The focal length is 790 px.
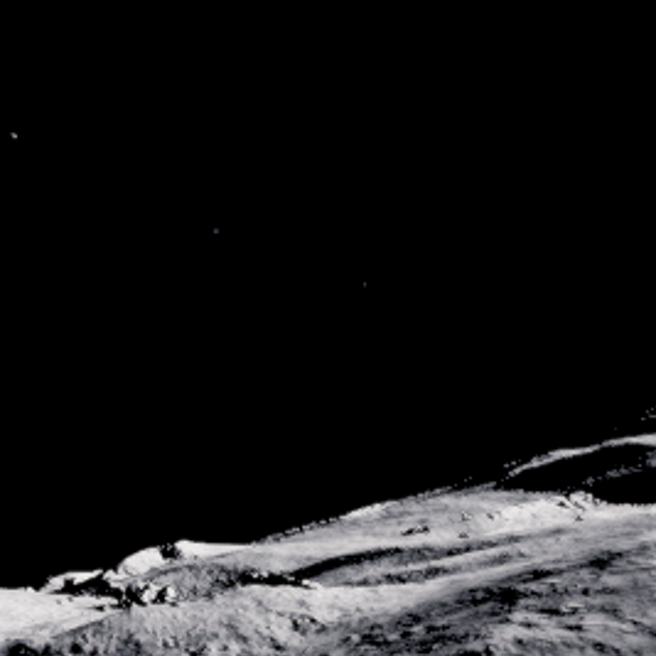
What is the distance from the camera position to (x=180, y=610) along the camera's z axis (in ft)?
116

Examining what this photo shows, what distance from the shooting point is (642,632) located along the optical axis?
1496 centimetres

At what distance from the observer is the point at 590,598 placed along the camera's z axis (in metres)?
18.7

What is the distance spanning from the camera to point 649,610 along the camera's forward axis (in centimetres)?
1641

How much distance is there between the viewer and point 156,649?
30.7m

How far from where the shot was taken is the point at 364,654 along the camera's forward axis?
868 inches
